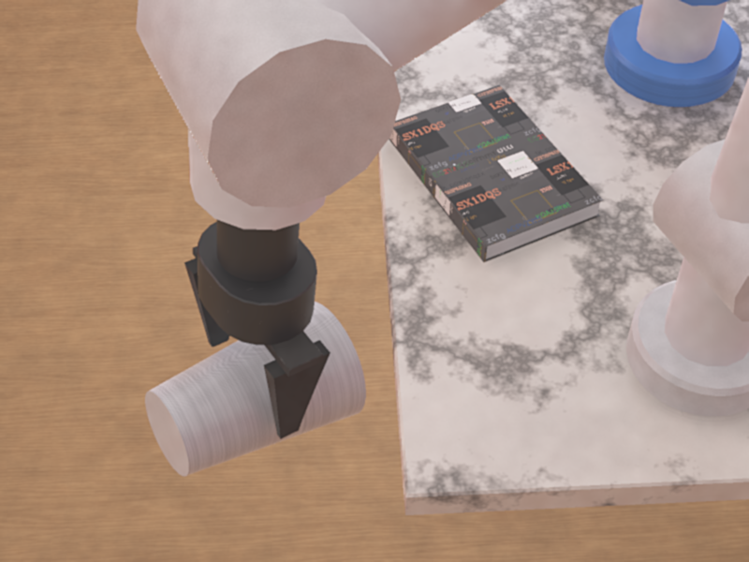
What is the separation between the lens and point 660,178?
104.5cm

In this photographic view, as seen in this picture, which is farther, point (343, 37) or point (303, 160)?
point (303, 160)

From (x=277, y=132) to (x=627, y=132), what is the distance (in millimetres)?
678

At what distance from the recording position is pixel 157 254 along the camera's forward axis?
193.5 cm

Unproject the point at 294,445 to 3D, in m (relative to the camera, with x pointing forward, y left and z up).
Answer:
(1.688, 0.118, -0.243)

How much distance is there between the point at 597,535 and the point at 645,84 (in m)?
0.736

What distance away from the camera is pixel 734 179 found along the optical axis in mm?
739

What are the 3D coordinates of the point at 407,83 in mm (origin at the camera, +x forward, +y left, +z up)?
(1133, -33, 195)

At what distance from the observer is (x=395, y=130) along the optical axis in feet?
3.472

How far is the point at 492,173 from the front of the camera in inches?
40.14

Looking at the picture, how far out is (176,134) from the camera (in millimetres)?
2130

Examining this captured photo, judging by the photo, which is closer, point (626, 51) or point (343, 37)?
point (343, 37)

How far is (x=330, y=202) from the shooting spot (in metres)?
2.014

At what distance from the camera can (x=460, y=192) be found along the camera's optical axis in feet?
3.295

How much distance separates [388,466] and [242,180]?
1.223 meters

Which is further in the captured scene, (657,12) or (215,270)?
(657,12)

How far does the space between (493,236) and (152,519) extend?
0.848 m
